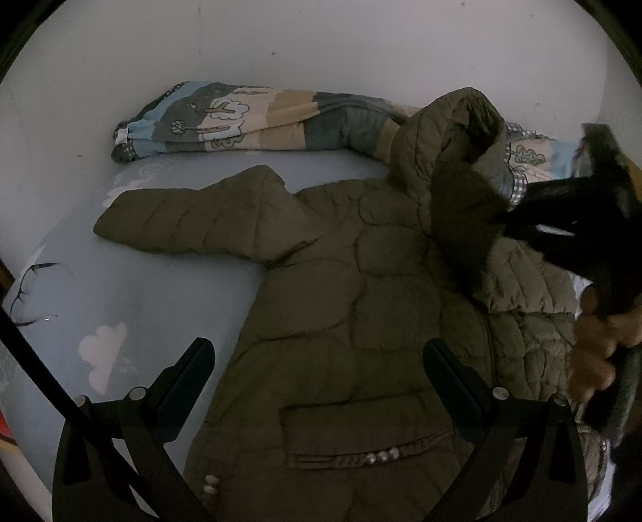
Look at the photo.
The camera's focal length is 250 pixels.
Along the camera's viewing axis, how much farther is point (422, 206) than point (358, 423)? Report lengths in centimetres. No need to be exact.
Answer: approximately 22 centimetres
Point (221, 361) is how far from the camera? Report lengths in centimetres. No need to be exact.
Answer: approximately 23 centimetres
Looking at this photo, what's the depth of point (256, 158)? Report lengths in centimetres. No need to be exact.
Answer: approximately 55 centimetres
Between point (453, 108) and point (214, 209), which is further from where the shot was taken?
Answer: point (453, 108)
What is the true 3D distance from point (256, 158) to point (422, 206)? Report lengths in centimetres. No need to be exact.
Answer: approximately 41 centimetres
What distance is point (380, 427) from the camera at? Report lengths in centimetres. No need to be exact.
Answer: approximately 15 centimetres
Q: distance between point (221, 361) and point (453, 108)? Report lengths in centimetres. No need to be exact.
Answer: approximately 56 centimetres
